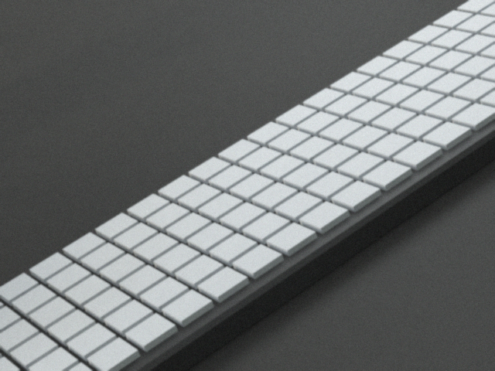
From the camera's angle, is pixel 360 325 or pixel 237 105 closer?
pixel 360 325

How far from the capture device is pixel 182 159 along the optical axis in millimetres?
705

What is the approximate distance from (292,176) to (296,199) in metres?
0.024

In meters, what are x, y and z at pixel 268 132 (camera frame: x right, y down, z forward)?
(0.011, -0.027, 0.660)

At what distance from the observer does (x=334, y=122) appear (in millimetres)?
649

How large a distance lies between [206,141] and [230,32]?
0.156 m

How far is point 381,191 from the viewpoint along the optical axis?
0.578 meters

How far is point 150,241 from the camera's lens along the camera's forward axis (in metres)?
0.598

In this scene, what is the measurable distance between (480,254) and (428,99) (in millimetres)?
124

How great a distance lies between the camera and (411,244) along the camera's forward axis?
55.9 centimetres

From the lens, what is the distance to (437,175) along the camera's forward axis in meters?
0.579

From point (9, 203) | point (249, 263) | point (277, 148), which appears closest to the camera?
point (249, 263)

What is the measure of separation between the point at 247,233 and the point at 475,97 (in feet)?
0.441

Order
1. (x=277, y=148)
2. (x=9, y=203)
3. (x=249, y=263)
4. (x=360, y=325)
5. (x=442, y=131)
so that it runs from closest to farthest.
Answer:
(x=360, y=325)
(x=249, y=263)
(x=442, y=131)
(x=277, y=148)
(x=9, y=203)

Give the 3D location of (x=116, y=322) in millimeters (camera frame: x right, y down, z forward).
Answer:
(-55, 58, 545)

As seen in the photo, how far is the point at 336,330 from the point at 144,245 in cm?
11.7

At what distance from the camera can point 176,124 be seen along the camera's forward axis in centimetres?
74.9

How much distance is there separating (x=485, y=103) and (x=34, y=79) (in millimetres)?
380

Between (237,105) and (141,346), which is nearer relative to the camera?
(141,346)

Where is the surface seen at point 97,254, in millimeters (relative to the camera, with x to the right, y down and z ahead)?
(-70, 32, 603)

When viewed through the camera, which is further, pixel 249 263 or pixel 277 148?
pixel 277 148

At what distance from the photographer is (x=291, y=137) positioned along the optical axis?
0.647 metres

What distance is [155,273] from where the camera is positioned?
571 mm
